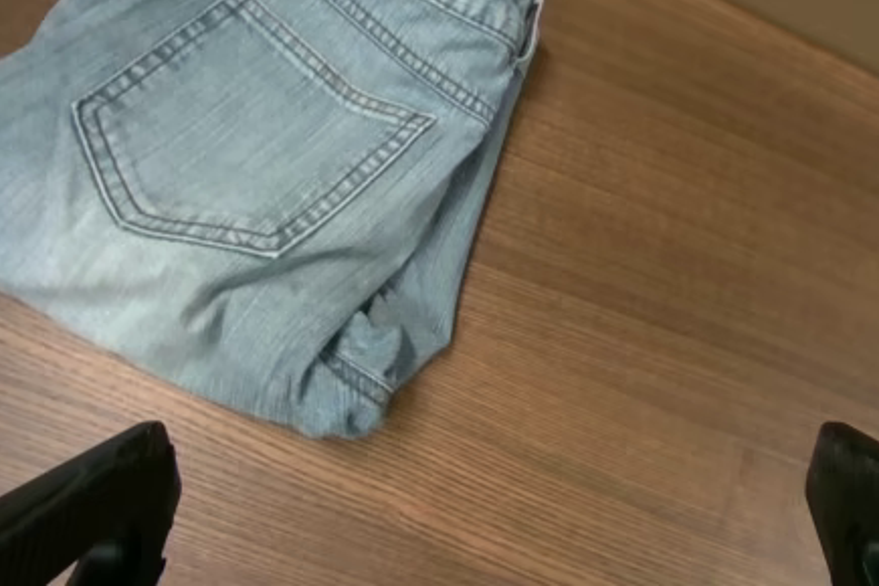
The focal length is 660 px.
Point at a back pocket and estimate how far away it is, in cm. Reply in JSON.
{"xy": [239, 142], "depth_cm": 30.4}
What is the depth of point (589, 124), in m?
0.39
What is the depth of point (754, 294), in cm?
37.9
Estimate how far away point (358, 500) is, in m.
0.30
